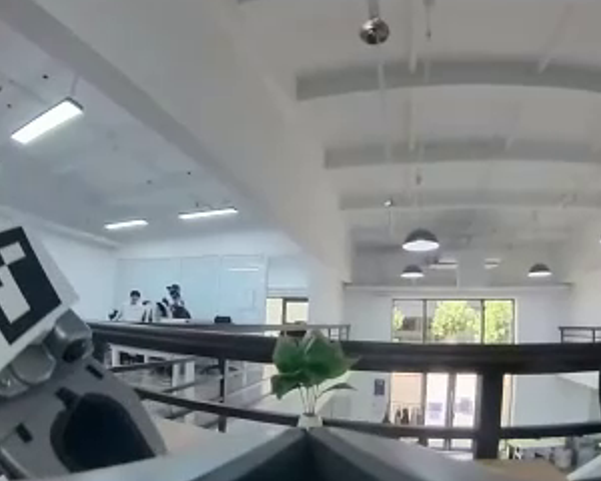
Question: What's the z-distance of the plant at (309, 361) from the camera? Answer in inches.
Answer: 19.3 in

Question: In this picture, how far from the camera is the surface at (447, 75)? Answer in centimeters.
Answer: 287.8 cm

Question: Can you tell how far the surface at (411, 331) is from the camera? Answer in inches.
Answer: 220.8 in

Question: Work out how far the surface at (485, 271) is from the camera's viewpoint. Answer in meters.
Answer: 5.545 m

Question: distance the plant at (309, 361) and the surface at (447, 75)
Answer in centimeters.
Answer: 345.8 cm

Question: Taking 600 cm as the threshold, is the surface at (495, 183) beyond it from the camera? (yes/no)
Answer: No

